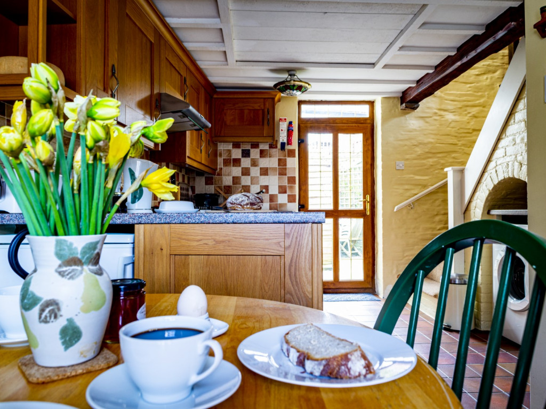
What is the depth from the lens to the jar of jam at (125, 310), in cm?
65.6
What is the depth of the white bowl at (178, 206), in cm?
231.6
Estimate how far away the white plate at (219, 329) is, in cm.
70.9
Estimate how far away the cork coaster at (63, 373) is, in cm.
52.0
